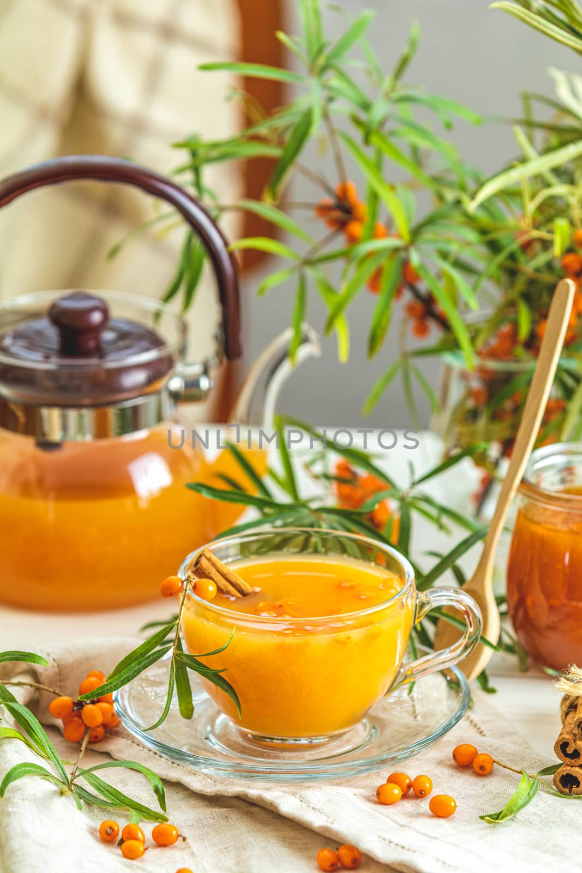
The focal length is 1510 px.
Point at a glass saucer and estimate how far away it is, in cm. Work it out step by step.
Position in the image: (296, 761)
Edge pixels: (131, 733), (463, 714)
Apparent size = √((463 - 131)² + (733 - 714)²) = 333 px
Actual size ≈ 13.3 cm
Distance from the camera = focal length × actual size / apparent size = 1510 × 13.3 / 333 = 60.3 cm
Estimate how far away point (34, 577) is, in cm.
72.1
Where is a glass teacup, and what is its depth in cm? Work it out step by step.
Position in the image: (316, 646)
Edge pixels: (190, 651), (475, 604)
Apparent size = √((475 - 190)² + (651 - 604)²) = 289 px
Actual size ≈ 11.3 cm
Distance from the camera = focal length × actual size / apparent size = 1510 × 11.3 / 289 = 59.0 cm
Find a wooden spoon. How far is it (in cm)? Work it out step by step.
Position in the image: (511, 481)
Edge pixels: (462, 670), (567, 279)
Apparent size = √((567 - 462)² + (670 - 279)²) = 405 px
Actual size ≈ 17.6 cm
Distance from the camera = focal length × actual size / apparent size = 1510 × 17.6 / 405 = 65.6 cm
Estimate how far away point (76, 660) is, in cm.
63.9
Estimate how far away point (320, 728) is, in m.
0.591
